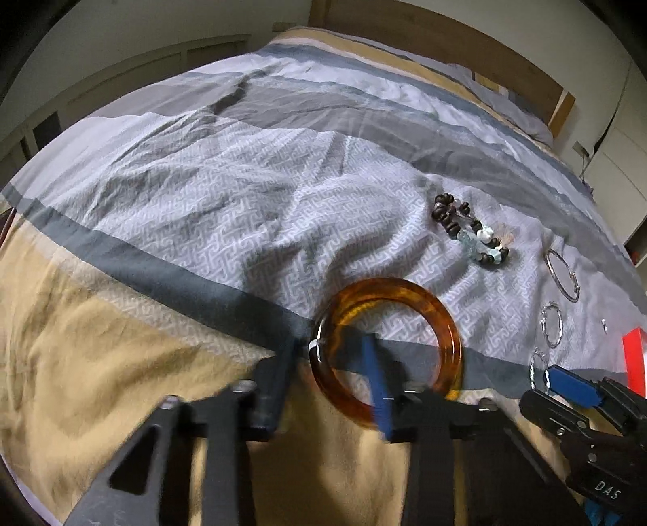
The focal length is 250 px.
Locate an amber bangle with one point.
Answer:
(437, 315)

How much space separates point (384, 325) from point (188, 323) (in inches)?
3.61

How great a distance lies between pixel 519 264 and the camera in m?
0.164

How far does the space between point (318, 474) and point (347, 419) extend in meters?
0.027

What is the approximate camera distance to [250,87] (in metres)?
0.292

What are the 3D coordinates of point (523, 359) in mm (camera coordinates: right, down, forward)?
(126, 54, 118)

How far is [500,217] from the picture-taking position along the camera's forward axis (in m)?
0.200

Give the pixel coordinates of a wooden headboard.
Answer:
(445, 36)

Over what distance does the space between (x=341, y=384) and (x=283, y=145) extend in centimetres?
19.0

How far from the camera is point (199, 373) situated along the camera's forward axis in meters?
0.087

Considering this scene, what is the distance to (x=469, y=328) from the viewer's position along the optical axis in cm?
12.2

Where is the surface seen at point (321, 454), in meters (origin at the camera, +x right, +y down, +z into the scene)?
(-0.003, 0.070, 0.080)

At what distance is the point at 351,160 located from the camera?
7.61 inches

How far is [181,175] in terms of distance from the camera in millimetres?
142

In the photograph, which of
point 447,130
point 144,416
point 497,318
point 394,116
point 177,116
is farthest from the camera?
point 447,130

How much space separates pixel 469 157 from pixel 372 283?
0.922 feet

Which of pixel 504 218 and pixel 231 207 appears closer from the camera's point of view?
pixel 231 207

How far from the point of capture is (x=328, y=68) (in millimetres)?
497

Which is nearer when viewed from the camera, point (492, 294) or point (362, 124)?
point (492, 294)
